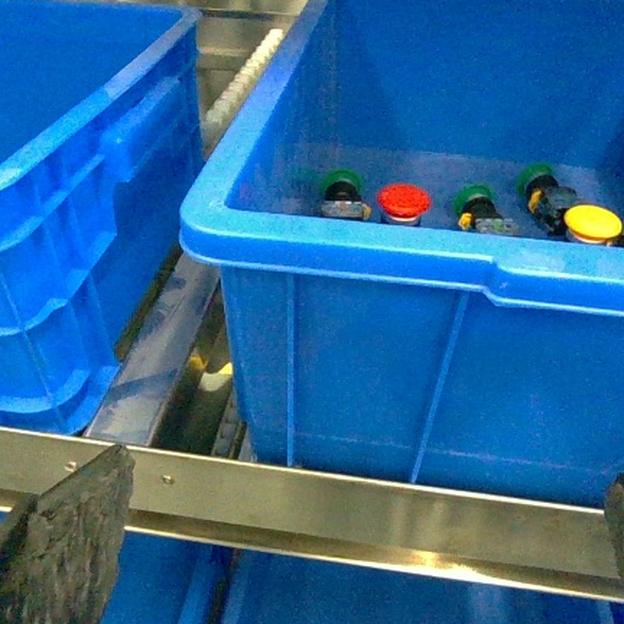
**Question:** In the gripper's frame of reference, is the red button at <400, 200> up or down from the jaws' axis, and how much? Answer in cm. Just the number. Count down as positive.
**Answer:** +5.7

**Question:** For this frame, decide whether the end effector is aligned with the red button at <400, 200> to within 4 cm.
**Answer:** Nope.

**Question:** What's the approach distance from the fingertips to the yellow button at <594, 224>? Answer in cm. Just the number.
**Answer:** 36.0

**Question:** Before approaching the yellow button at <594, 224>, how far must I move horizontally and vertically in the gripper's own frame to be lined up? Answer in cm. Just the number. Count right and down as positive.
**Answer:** [+21.1, +7.2]

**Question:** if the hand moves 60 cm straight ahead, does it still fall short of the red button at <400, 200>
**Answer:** Nope.

